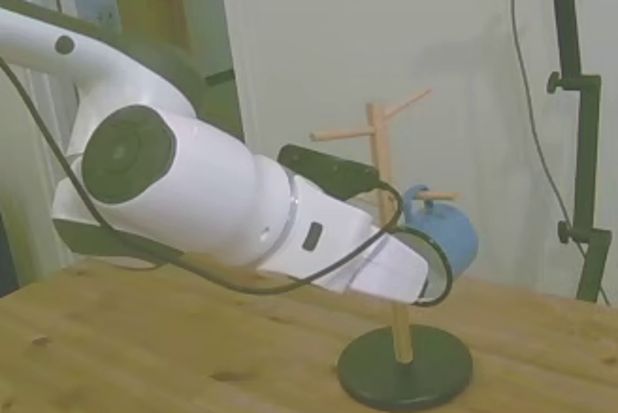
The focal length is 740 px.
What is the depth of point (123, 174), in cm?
46.6
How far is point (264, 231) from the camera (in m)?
0.53
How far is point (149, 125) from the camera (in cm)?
47.4
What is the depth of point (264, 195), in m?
0.53
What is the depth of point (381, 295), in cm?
55.3
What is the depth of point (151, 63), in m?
0.57
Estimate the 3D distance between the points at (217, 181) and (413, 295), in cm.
19.6
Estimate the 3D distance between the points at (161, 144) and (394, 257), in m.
0.20
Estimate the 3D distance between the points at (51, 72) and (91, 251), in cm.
14.1
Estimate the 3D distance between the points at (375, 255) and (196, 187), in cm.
15.5
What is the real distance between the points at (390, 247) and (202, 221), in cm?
15.1
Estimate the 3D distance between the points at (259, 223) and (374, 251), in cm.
9.1
